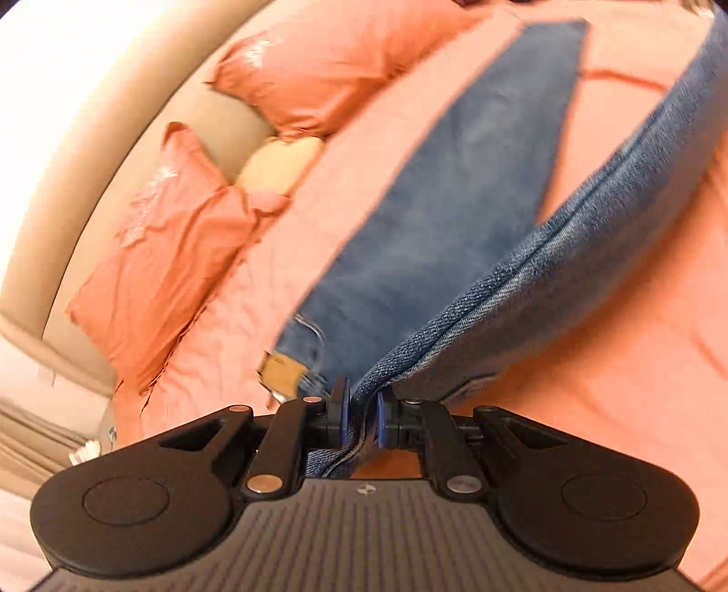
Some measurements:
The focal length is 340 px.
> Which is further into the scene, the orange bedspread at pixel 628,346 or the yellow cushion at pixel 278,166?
The more distant is the yellow cushion.
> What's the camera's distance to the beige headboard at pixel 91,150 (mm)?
That's 666mm.
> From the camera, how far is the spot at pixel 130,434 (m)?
Roughly 0.704m from the viewpoint.
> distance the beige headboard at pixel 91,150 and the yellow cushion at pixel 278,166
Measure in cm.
Just about 58.3cm.
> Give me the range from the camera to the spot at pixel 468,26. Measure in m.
Approximately 0.642m.
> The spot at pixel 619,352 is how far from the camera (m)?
0.205m.
